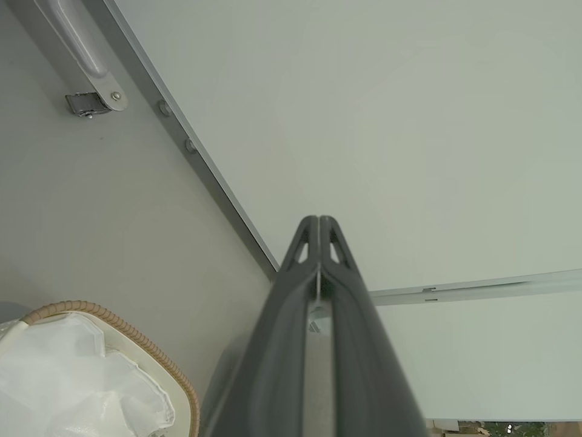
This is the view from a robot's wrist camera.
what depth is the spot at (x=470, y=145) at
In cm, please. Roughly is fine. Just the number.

52

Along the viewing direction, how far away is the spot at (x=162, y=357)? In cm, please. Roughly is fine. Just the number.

40

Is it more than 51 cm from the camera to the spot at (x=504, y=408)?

yep

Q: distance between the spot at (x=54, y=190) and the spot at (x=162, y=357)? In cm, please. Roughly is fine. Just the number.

30

